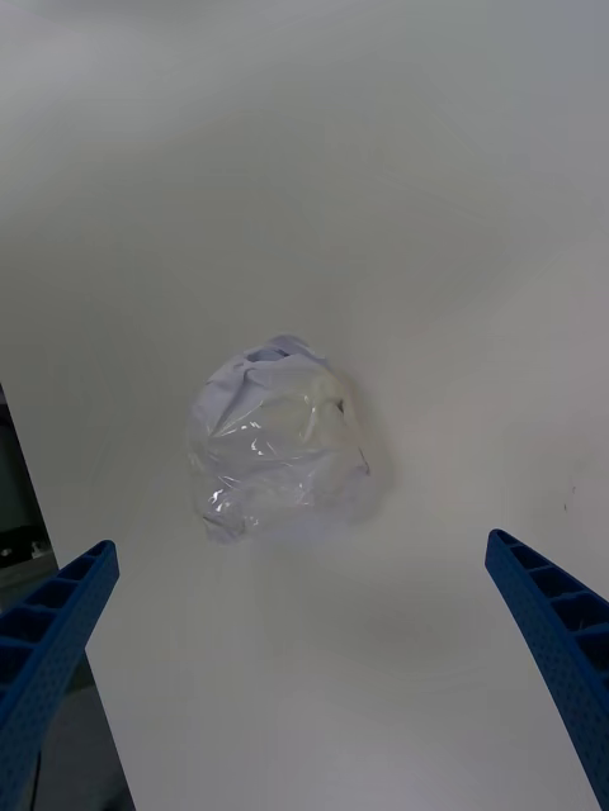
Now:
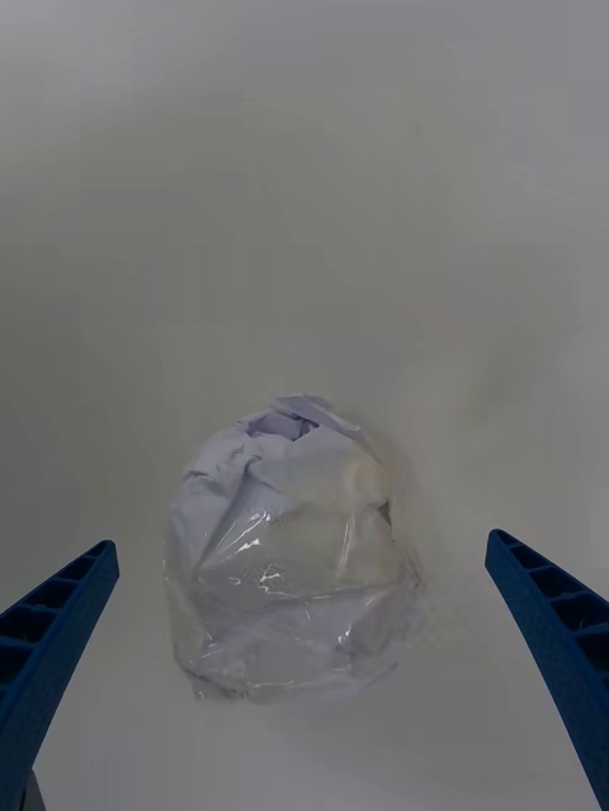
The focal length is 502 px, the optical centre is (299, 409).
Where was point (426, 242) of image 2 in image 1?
[384, 234]
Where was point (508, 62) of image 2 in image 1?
[446, 102]
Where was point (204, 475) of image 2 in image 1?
[216, 381]
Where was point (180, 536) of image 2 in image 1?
[200, 420]
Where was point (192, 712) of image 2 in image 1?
[203, 592]
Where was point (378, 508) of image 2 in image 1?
[334, 402]
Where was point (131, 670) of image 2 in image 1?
[156, 561]
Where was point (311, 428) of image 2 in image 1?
[291, 355]
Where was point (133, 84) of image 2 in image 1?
[164, 117]
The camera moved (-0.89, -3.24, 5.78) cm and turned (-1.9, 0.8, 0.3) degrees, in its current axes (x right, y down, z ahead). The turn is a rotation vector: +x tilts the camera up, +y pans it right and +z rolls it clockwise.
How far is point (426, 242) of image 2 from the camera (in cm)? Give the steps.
Same point in image 1: (384, 234)
Lens distortion: small
With the camera's turn undone = (384, 234) rotated by (1.9, -0.8, -0.3) degrees = (377, 215)
Parallax in x = 377 - 426 = -49 px
Pixels from centre = 377 - 299 = 78 px
Depth = (focal length × move right - pixels from centre × move ahead) / parallax = (502 × (-0.89) - 78 × 5.78) / (-49) = (-446.78 - 450.84) / (-49) = -897.62 / (-49) = 18.3 cm
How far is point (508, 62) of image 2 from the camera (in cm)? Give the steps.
Same point in image 1: (446, 102)
Lens distortion: too large to triangulate
Depth by eye ≈ 18.7 cm
